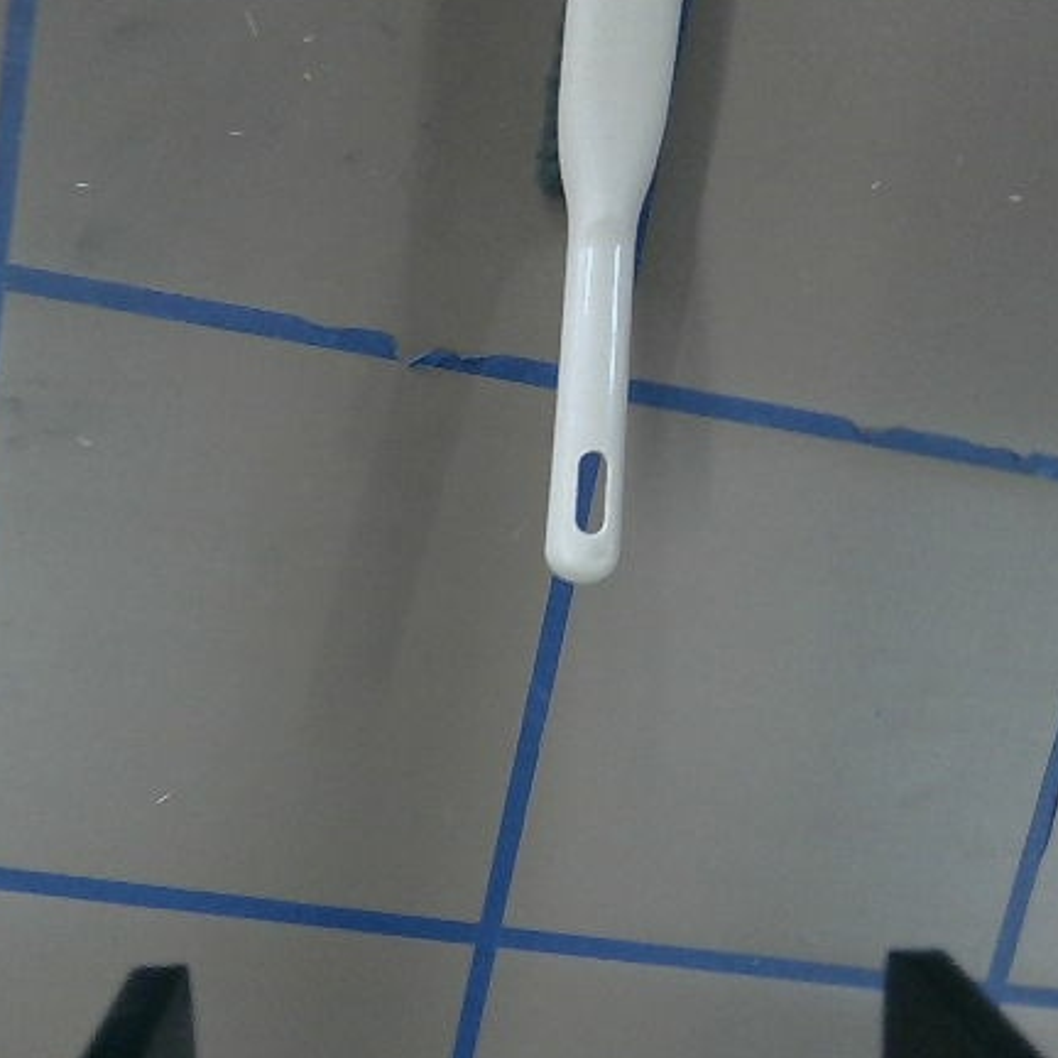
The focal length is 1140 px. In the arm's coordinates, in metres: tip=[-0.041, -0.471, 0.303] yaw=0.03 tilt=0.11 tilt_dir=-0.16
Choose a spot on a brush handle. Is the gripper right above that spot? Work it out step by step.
Brush handle: at (623, 25)
Where the gripper would land: (396, 623)
Gap right in the image ≈ 0.077 m
Gap up in the image ≈ 0.210 m
Image right, in the arm's axes = (cos(yaw), sin(yaw)) = (cos(0.03), sin(0.03)) = (1.000, 0.030)
Image up, in the arm's axes = (-sin(yaw), cos(yaw)) = (-0.030, 1.000)
Move = gap right × image right + gap up × image up = 0.077 × (1.000, 0.030) + 0.210 × (-0.030, 1.000) = (0.071, 0.212) m
New position = tip + move = (-0.041, -0.471) + (0.071, 0.212) = (0.030, -0.259) m
Distance to move = √(0.071² + 0.212²) = 0.224 m
Lined up (within 0.02 m)? 0.224 ≥ 0.02, so no
